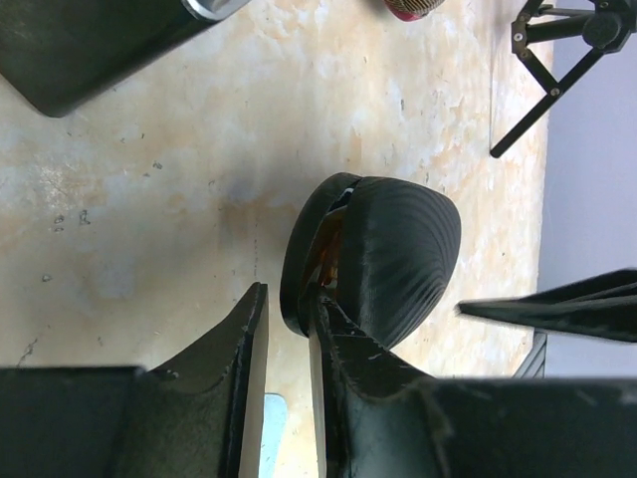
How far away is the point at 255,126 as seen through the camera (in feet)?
0.544

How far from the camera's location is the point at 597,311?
16.0 centimetres

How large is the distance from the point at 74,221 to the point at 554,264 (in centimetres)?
63.9

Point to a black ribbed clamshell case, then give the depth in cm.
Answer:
[401,249], 14.4 cm

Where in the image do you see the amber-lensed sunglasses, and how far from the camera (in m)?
(328,244), 0.142 m

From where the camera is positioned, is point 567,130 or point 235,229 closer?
point 235,229

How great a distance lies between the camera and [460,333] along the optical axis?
371 mm

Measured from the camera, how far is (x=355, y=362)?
0.081 metres

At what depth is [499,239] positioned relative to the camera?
43.2cm

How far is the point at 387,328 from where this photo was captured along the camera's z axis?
14.0 cm

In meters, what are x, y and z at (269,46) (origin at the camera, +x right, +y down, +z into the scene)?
(-0.019, -0.076, 0.167)

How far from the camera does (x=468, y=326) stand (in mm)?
388

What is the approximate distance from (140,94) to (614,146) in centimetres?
60.7

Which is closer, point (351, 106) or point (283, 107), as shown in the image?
point (283, 107)

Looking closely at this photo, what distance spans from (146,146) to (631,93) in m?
0.607

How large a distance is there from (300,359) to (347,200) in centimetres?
9.4

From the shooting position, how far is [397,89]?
0.249 m

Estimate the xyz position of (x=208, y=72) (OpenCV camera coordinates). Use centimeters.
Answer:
(-3.8, -5.8, 14.6)
